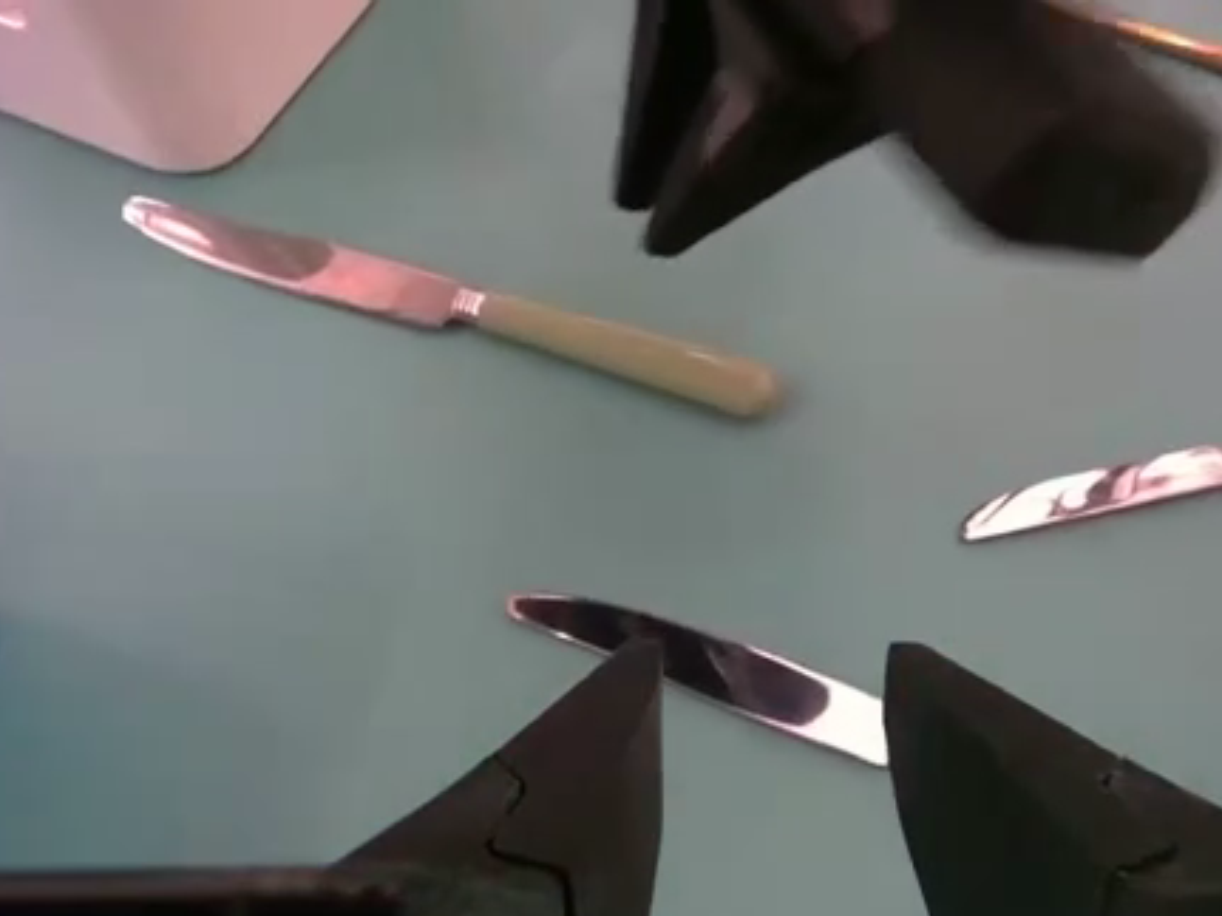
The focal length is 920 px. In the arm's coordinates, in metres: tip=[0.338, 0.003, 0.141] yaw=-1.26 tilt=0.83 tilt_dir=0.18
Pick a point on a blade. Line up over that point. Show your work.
Blade: pixel (1087, 494)
Spot straight below the gripper: (663, 840)
Offset right in the image ~ 0.133 m
Offset up in the image ~ 0.105 m
Image right, in the arm's axes = (cos(yaw), sin(yaw)) = (cos(-1.26), sin(-1.26)) = (0.306, -0.952)
Image up, in the arm's axes = (-sin(yaw), cos(yaw)) = (0.952, 0.306)
Move = offset right * image right + offset up * image up = 0.133 * (0.306, -0.952) + 0.105 * (0.952, 0.306) = (0.141, -0.094) m
Target = tip + move = (0.338, 0.003) + (0.141, -0.094) = (0.479, -0.091) m
Distance to move = sqrt(0.141**2 + (-0.094)**2) = 0.169 m
Already lined up (within 0.02 m)? 0.169 >= 0.02, so no
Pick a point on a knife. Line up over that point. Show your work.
Knife: pixel (324, 270)
Spot straight below the gripper: (663, 840)
Offset right in the image ~ -0.111 m
Offset up in the image ~ 0.169 m
Image right, in the arm's axes = (cos(yaw), sin(yaw)) = (cos(-1.26), sin(-1.26)) = (0.306, -0.952)
Image up, in the arm's axes = (-sin(yaw), cos(yaw)) = (0.952, 0.306)
Move = offset right * image right + offset up * image up = -0.111 * (0.306, -0.952) + 0.169 * (0.952, 0.306) = (0.127, 0.157) m
Target = tip + move = (0.338, 0.003) + (0.127, 0.157) = (0.465, 0.160) m
Distance to move = sqrt(0.127**2 + 0.157**2) = 0.202 m
Already lined up (within 0.02 m)? 0.202 >= 0.02, so no
